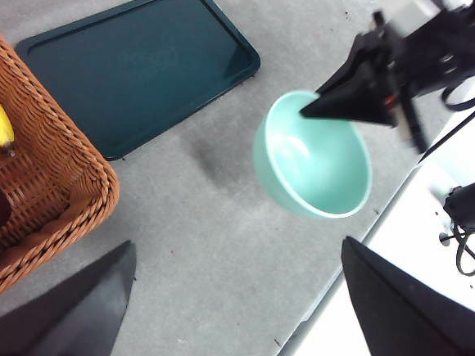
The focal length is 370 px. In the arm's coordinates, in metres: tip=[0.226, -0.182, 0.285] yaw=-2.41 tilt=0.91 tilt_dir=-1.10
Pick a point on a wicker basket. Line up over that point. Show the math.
Wicker basket: pixel (58, 183)
Spot straight below the gripper: (149, 326)
Offset right in the image ≈ -0.100 m
Offset up in the image ≈ 0.117 m
Image right, in the arm's axes = (cos(yaw), sin(yaw)) = (cos(-2.41), sin(-2.41)) = (-0.744, -0.668)
Image up, in the arm's axes = (-sin(yaw), cos(yaw)) = (0.668, -0.744)
Move = offset right · image right + offset up · image up = -0.100 · (-0.744, -0.668) + 0.117 · (0.668, -0.744) = (0.153, -0.020) m
New position = tip + move = (0.226, -0.182) + (0.153, -0.020) = (0.379, -0.202) m
Length of the move = √(0.153² + (-0.020)²) = 0.154 m
Lined up before the move (within 0.02 m)? 0.154 ≥ 0.02, so no
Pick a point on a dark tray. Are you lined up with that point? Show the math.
Dark tray: pixel (131, 69)
Spot straight below the gripper: (149, 326)
Offset right in the image ≈ -0.057 m
Offset up in the image ≈ 0.275 m
Image right, in the arm's axes = (cos(yaw), sin(yaw)) = (cos(-2.41), sin(-2.41)) = (-0.744, -0.668)
Image up, in the arm's axes = (-sin(yaw), cos(yaw)) = (0.668, -0.744)
Move = offset right · image right + offset up · image up = -0.057 · (-0.744, -0.668) + 0.275 · (0.668, -0.744) = (0.226, -0.167) m
New position = tip + move = (0.226, -0.182) + (0.226, -0.167) = (0.452, -0.349) m
Length of the move = √(0.226² + (-0.167)²) = 0.281 m
Lined up (within 0.02 m)? 0.281 ≥ 0.02, so no
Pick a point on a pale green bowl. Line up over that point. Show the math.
Pale green bowl: pixel (311, 161)
Spot straight below the gripper: (149, 326)
Offset right in the image ≈ 0.152 m
Offset up in the image ≈ 0.168 m
Image right, in the arm's axes = (cos(yaw), sin(yaw)) = (cos(-2.41), sin(-2.41)) = (-0.744, -0.668)
Image up, in the arm's axes = (-sin(yaw), cos(yaw)) = (0.668, -0.744)
Move = offset right · image right + offset up · image up = 0.152 · (-0.744, -0.668) + 0.168 · (0.668, -0.744) = (-0.001, -0.227) m
New position = tip + move = (0.226, -0.182) + (-0.001, -0.227) = (0.225, -0.409) m
Length of the move = √((-0.001)² + (-0.227)²) = 0.227 m
Lined up before the move (within 0.02 m)? 0.227 ≥ 0.02, so no
